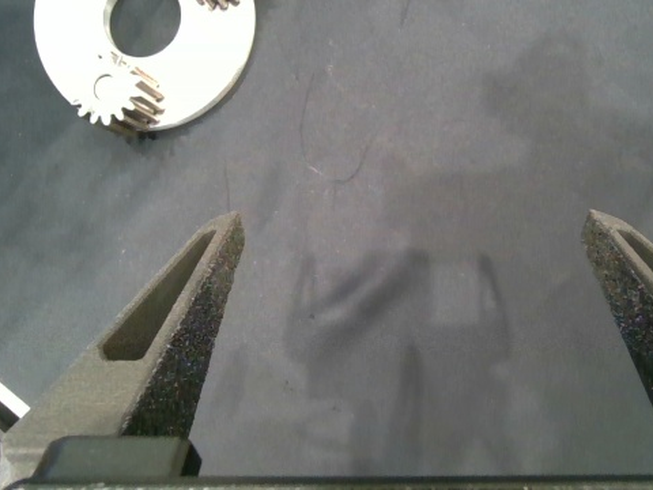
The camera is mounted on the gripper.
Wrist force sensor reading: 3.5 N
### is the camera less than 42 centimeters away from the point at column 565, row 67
yes

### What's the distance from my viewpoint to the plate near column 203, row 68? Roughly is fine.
That's 28 centimeters.

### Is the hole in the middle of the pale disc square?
No, it's round.

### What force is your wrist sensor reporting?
My wrist sensor is reporting a force of 3.5 N.

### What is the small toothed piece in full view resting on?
It is resting on the pale ring-shaped disc.

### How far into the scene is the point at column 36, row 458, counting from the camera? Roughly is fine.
About 7 centimeters.

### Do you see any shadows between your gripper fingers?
Yes, soft dark shadows.

